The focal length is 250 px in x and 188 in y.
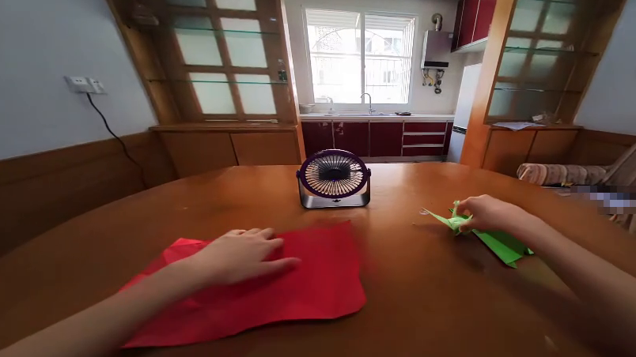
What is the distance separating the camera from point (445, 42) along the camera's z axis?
9.846 feet

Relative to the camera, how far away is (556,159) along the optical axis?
161.4 centimetres

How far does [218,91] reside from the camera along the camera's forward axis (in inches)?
83.81

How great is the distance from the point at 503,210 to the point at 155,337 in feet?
1.399

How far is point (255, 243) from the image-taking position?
13.96 inches

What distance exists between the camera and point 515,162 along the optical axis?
1.670 meters

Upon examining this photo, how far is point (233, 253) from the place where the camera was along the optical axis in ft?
1.071

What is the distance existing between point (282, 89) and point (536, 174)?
74.01 inches

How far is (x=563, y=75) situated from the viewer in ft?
5.440

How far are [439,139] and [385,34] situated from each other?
2.672m

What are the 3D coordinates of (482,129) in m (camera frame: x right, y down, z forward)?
(1.270, -0.516, 1.736)

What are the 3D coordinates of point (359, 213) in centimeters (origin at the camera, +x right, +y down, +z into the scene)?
(9.4, 10.4, 55.9)

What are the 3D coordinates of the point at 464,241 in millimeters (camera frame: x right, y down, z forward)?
(262, 155, 406)

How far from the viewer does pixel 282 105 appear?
196.1 cm

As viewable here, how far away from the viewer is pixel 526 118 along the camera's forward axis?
1.834 m
